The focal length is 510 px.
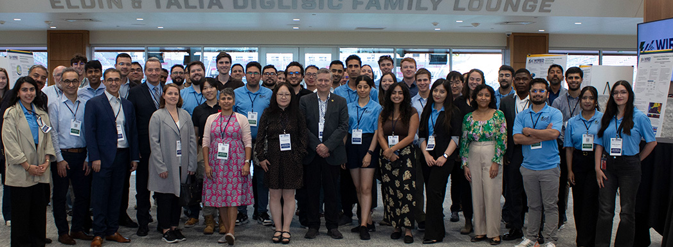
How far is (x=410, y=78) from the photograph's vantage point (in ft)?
17.3

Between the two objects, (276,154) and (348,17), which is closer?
(276,154)

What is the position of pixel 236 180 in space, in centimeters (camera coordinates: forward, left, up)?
(423, 84, -48)

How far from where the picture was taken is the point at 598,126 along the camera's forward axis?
395cm

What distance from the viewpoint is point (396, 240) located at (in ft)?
14.6

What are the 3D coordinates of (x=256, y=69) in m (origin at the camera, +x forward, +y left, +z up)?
(4.85, 0.76, 0.51)

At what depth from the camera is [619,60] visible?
14.5 m

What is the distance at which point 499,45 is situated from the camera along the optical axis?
13629 mm

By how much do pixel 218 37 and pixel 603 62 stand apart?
10.6m

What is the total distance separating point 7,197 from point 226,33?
888 centimetres

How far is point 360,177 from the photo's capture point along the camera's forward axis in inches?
179

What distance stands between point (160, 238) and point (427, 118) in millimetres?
2565

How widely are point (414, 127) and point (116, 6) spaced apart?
6.61 meters

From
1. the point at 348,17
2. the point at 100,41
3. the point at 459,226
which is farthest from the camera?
the point at 100,41

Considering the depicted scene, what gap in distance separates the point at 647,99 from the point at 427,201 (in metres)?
3.44

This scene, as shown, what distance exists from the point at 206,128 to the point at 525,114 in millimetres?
2631

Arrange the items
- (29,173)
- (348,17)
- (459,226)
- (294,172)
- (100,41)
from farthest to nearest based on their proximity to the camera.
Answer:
(100,41), (348,17), (459,226), (294,172), (29,173)

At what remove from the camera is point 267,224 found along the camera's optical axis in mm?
4962

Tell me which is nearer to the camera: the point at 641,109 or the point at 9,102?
the point at 9,102

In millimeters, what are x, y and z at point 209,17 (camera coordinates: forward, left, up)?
(10145, 2543, 2135)

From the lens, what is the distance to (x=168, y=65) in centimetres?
1336

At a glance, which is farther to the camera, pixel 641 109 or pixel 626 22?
pixel 626 22

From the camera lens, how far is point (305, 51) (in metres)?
13.4
